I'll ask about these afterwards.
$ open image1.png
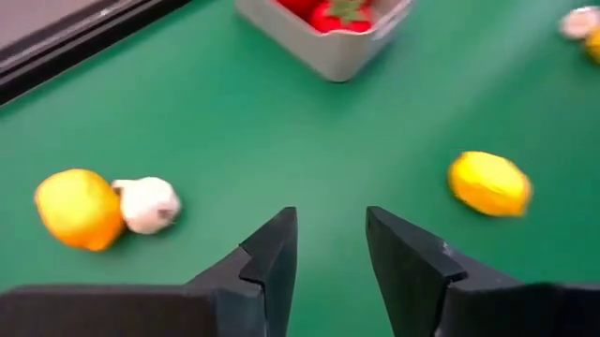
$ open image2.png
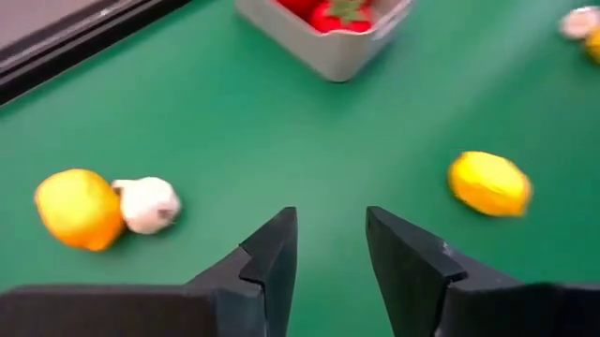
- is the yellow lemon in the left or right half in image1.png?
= left
